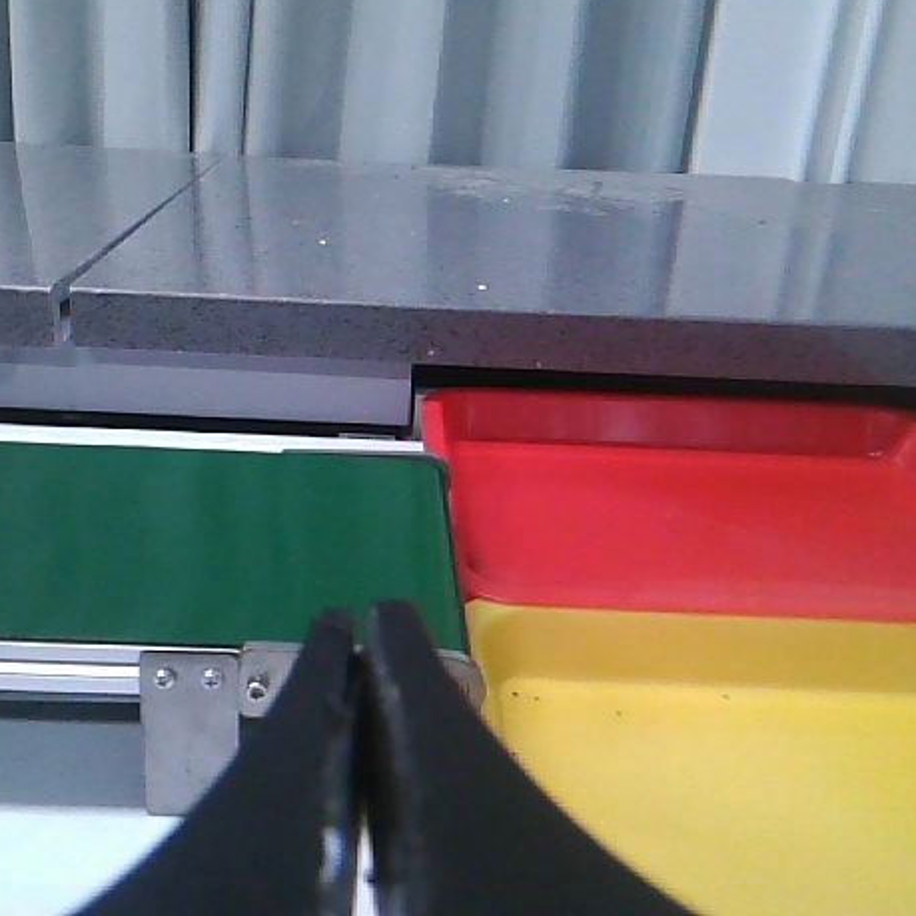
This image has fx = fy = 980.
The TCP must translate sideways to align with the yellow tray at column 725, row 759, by 13.6 cm to the right.
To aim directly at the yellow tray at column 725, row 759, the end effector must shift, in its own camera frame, down.
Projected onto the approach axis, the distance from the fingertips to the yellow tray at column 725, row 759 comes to 21.2 cm.
